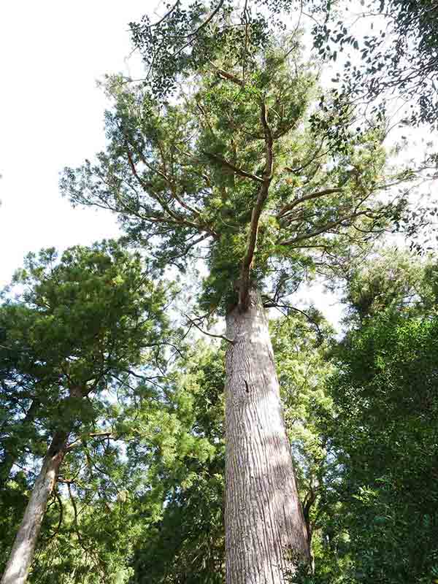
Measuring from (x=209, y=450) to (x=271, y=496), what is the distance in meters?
4.09

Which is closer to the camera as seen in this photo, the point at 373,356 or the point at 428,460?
the point at 428,460

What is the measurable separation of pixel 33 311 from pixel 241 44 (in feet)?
16.6

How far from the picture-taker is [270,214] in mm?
5984

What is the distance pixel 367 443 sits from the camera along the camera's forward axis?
3846 millimetres

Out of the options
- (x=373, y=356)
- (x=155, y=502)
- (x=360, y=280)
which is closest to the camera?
(x=373, y=356)

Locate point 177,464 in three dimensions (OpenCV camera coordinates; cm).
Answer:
(-68, 285, 616)

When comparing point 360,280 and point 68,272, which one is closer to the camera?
point 68,272

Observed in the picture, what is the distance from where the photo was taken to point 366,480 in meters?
3.55

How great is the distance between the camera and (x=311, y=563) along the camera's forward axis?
2494 mm

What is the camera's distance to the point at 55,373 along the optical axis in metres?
6.45

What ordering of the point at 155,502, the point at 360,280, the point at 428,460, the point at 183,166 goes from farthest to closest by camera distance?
the point at 360,280, the point at 183,166, the point at 155,502, the point at 428,460

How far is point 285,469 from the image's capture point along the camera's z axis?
3.14 m

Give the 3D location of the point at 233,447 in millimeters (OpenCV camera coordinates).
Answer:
(129, 1417, 3393)

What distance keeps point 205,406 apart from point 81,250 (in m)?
5.22

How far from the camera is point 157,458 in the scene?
232 inches

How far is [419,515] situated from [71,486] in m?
6.07

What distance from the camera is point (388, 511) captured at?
2.24 m

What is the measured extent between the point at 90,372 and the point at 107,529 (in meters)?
2.47

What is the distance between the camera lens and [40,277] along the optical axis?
7.06 metres

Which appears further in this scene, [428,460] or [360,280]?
[360,280]

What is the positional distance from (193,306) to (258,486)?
4948mm

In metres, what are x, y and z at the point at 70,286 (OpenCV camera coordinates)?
(-2.44, -0.09, 6.13)
